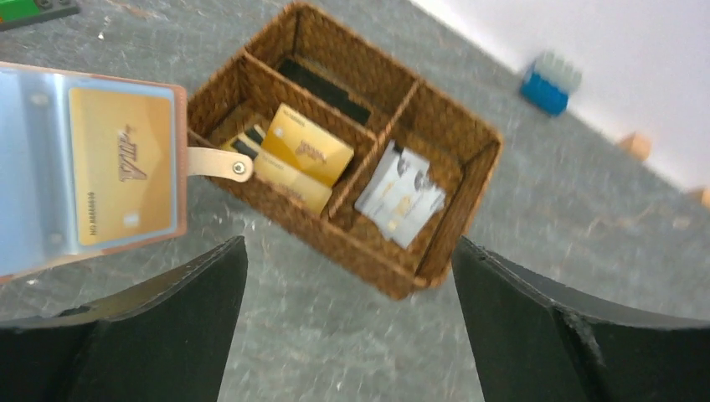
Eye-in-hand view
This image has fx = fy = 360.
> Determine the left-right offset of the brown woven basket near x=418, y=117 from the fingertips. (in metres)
right by 0.076
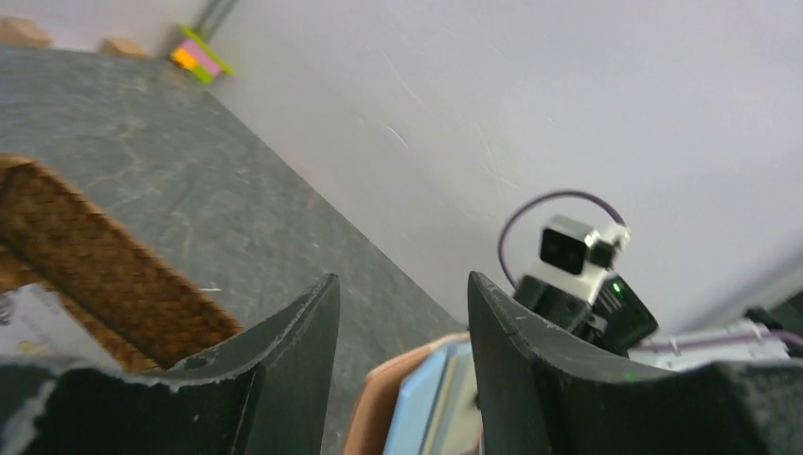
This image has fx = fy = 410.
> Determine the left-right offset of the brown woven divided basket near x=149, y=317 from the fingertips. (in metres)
left by 0.183
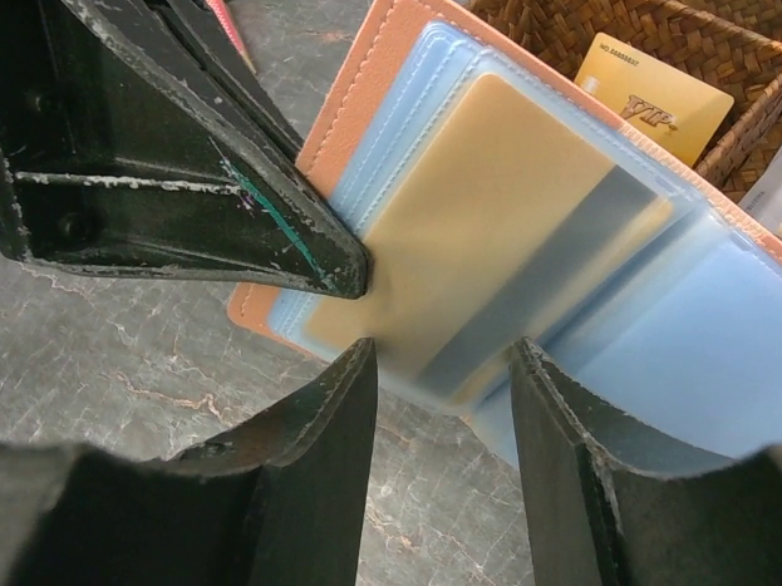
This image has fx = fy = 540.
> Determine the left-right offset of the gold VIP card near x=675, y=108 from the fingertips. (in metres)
right by 0.126
